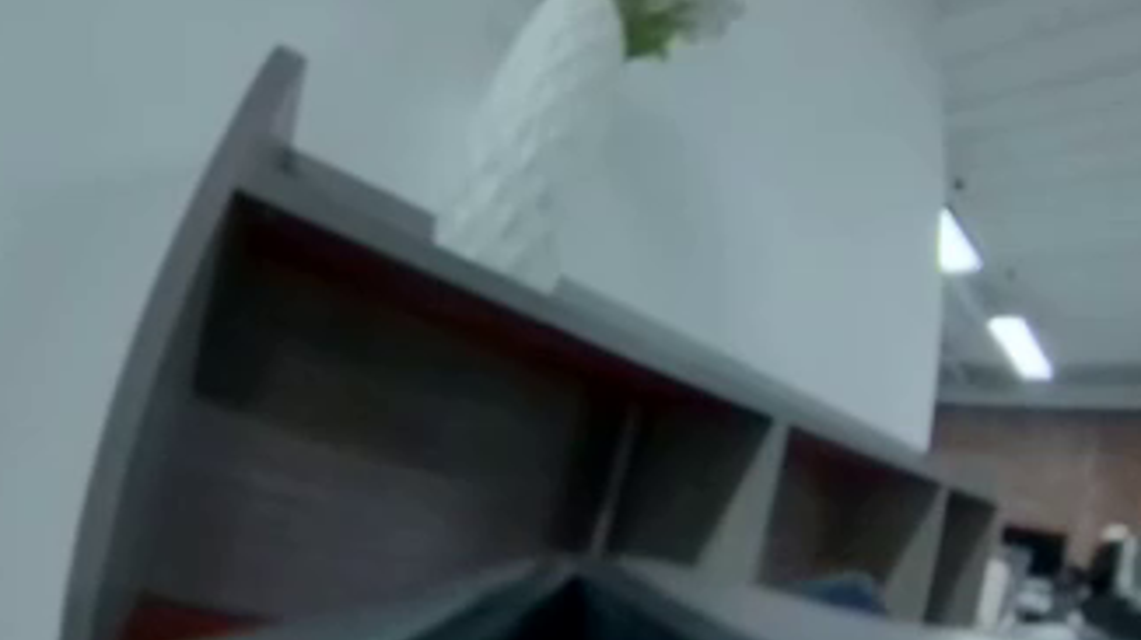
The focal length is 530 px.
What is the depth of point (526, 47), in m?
0.26
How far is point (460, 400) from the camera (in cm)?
33.5
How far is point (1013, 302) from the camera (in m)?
3.24
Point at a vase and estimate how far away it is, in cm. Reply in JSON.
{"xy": [544, 110], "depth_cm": 24.2}
